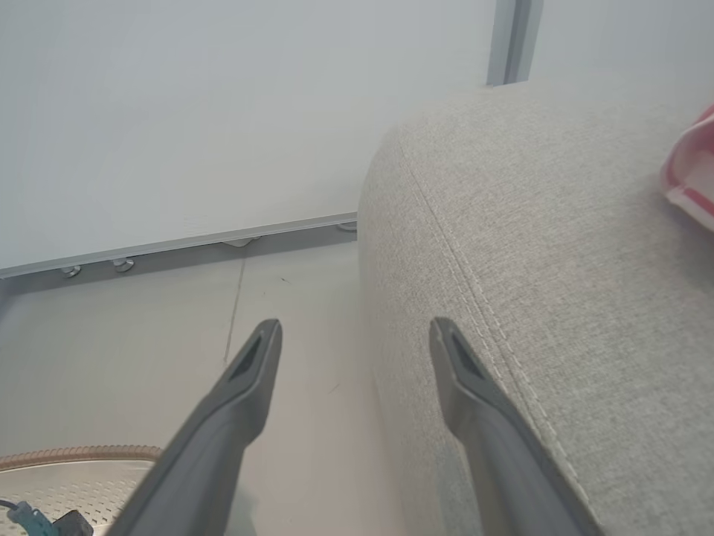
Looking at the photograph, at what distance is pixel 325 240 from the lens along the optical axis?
79.2 centimetres

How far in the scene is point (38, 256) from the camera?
668 mm

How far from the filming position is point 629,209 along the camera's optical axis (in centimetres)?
16.1

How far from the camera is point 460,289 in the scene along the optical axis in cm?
17.4

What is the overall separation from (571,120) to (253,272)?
24.08 inches

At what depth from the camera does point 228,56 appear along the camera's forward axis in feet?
1.713

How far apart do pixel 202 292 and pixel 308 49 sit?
45.2 centimetres

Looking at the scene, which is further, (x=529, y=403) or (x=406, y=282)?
(x=406, y=282)

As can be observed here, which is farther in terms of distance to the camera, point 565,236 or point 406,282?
point 406,282

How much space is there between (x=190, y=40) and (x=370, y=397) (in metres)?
0.544

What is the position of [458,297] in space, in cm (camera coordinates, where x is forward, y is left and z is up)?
(17.2, -4.8, -1.4)

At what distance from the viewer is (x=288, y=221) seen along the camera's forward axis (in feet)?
2.314

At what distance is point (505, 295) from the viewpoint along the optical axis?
15.5 cm

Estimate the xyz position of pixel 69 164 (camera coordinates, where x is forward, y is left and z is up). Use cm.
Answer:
(57.4, 45.7, 16.5)

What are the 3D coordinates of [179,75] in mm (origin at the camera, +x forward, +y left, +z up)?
(525, 250, 271)

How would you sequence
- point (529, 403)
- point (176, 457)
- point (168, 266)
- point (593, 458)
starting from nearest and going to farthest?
point (176, 457)
point (593, 458)
point (529, 403)
point (168, 266)

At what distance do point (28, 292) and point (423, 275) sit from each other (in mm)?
909

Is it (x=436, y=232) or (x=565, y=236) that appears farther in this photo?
(x=436, y=232)

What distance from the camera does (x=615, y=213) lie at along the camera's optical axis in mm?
162

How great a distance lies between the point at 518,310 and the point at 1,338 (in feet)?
2.944

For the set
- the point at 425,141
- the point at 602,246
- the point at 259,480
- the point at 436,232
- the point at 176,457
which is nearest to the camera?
the point at 176,457

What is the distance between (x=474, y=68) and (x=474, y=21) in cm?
6.3

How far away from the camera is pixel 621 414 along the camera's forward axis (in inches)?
4.26
